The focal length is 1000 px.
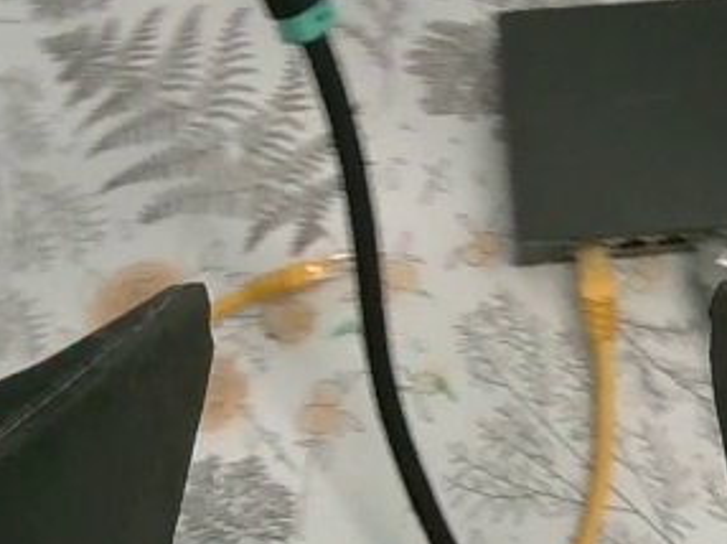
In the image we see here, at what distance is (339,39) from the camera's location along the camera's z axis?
0.42 m

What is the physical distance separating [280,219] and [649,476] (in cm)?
16.8

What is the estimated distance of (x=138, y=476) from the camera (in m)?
0.12

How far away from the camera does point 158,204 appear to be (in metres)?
0.41

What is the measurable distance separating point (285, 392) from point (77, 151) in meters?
0.14

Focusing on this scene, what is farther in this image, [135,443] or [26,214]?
[26,214]

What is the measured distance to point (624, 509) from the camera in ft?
1.13

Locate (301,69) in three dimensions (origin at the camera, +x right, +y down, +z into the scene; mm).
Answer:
(-26, -85, 420)

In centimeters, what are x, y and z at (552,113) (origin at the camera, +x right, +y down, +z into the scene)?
(7.2, -6.0, 37.1)

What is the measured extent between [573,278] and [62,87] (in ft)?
0.75

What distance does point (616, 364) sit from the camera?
1.181 feet

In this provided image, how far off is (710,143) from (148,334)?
0.28 metres

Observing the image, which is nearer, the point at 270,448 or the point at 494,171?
the point at 270,448

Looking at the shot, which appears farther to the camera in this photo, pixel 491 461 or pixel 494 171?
pixel 494 171

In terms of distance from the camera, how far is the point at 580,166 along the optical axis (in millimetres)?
362

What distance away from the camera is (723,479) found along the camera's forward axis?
13.46 inches

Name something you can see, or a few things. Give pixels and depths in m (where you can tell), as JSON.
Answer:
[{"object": "yellow cable", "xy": [603, 428]}, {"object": "dark box", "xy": [710, 120], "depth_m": 0.361}, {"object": "black cable", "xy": [374, 349]}, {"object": "switch port", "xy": [593, 242], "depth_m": 0.355}]

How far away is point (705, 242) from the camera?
1.165 ft
